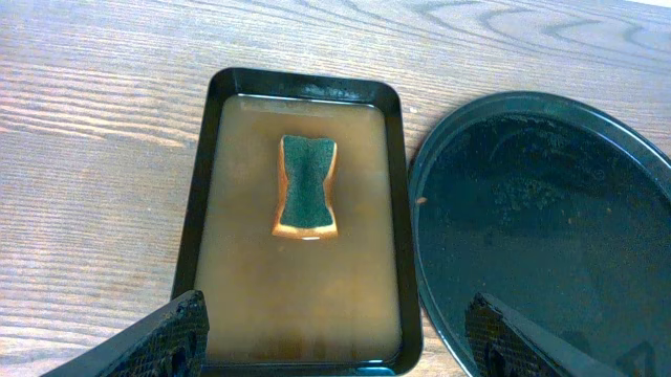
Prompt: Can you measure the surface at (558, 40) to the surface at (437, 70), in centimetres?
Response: It's about 21.0 cm.

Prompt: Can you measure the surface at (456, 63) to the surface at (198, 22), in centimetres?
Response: It's about 31.9 cm.

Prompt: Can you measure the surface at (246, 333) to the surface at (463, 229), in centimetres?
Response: It's about 22.1 cm.

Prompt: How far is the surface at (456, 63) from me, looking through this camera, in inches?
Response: That's 17.0 in.

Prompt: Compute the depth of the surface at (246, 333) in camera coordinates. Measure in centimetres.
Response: Approximately 27.1 cm.

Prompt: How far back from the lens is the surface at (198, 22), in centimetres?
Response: Maybe 39.7 cm.

